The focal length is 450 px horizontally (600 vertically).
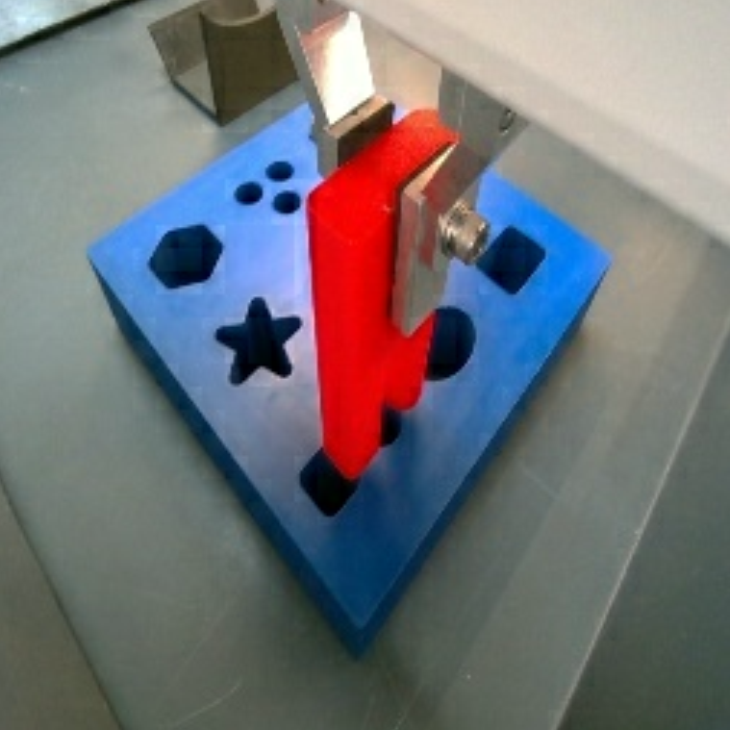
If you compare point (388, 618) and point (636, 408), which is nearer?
point (388, 618)

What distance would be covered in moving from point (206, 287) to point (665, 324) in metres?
0.31

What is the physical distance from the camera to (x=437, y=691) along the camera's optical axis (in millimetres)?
211

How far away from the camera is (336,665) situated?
0.21m

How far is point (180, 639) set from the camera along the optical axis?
0.709ft

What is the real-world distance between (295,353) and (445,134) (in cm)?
12.7

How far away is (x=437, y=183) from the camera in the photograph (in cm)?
11.2

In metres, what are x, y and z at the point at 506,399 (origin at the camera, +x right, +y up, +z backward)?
(0.071, -0.013, -0.228)

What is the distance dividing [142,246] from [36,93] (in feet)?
0.94

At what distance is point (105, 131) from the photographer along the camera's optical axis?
15.99 inches

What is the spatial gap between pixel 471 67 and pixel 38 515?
0.901 ft

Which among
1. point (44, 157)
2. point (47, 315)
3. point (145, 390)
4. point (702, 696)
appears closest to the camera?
point (702, 696)

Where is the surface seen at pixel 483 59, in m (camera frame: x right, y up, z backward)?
(0.019, 0.038, -0.074)

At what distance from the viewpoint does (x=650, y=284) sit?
1.131 feet

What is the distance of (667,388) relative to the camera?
300 mm

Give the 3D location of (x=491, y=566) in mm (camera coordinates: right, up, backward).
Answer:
(67, -80, -239)

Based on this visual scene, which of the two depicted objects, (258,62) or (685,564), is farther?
(258,62)

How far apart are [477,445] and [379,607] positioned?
7.3cm

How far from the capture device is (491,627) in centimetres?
22.5

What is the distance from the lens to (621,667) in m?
0.20

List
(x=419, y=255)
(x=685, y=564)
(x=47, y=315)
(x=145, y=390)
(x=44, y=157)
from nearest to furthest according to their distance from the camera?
(x=419, y=255), (x=685, y=564), (x=145, y=390), (x=47, y=315), (x=44, y=157)

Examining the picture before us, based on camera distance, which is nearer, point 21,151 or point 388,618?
point 388,618

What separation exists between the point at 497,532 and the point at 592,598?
0.171 feet
